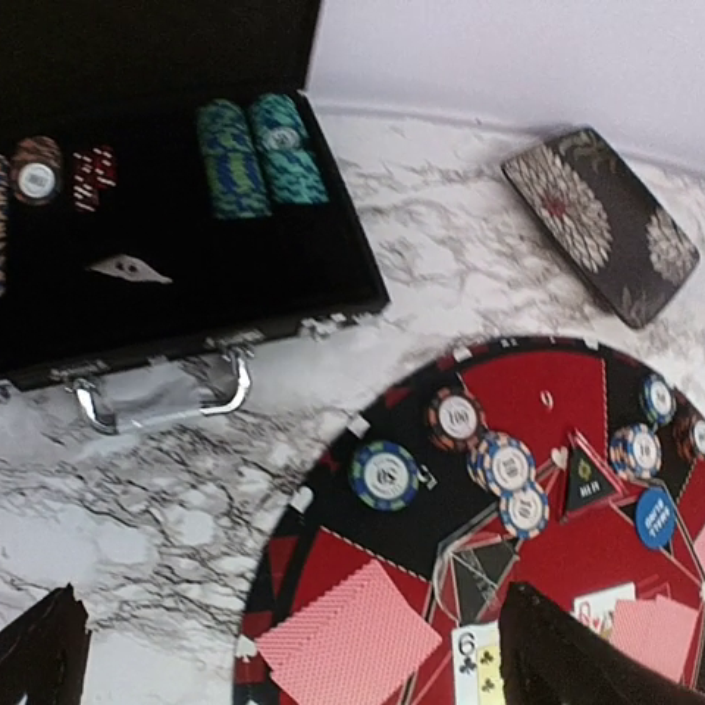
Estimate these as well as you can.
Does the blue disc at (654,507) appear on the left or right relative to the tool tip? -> right
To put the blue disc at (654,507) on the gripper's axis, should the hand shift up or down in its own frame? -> down
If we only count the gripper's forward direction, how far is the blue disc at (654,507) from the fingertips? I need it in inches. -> 6.6
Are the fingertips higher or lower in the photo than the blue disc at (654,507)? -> lower
